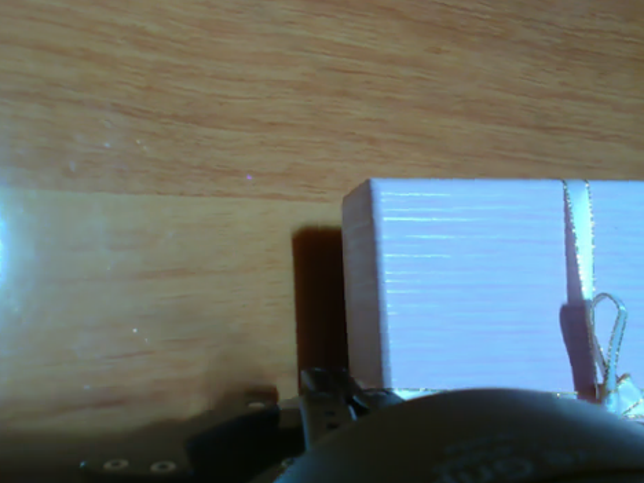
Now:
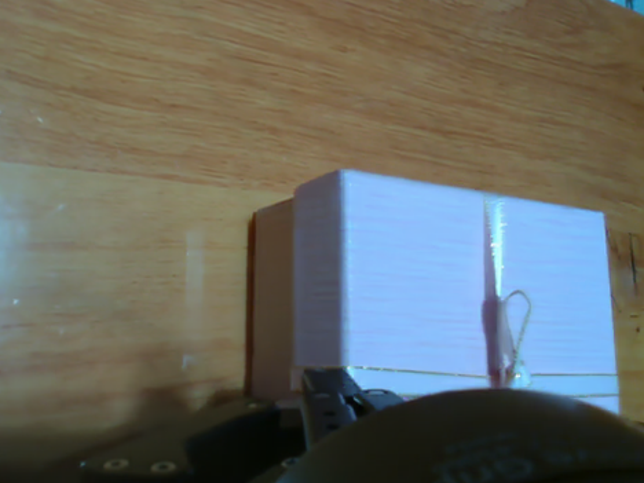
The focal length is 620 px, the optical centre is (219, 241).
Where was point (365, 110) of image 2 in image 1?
[463, 112]
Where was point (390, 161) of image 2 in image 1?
[491, 163]
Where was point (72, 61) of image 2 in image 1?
[172, 88]
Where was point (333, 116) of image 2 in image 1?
[431, 120]
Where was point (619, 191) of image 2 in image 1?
out of view
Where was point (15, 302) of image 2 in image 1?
[134, 331]
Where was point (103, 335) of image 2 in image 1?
[218, 359]
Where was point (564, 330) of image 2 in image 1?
out of view
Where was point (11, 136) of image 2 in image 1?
[120, 168]
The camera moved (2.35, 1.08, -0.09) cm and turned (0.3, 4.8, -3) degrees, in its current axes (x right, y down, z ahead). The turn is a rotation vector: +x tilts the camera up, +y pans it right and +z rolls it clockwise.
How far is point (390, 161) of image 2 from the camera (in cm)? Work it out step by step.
Same point in image 1: (491, 163)
Lens distortion: small
Without the rotation = (491, 163) rotated by (-0.3, -4.8, 3) degrees = (434, 181)
Disparity in x = 434 - 390 = 44 px
Pixels from centre = 434 - 219 = 215 px
Depth = (focal length * move right - pixels from centre * move ahead) / disparity = (620 * 2.35 - 215 * (-0.09)) / 44 = (1457 - (-19.35)) / 44 = 1476.35 / 44 = 33.6 cm
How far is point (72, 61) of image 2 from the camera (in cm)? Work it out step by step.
Same point in image 1: (172, 88)
Lens distortion: small
Without the rotation = (172, 88) rotated by (-0.3, -4.8, 3) degrees = (128, 86)
Disparity in x = 128 - 72 = 56 px
Pixels from centre = 128 - 219 = -91 px
Depth = (focal length * move right - pixels from centre * move ahead) / disparity = (620 * 2.35 - (-91) * (-0.09)) / 56 = (1457 - 8.19) / 56 = 1448.81 / 56 = 25.9 cm
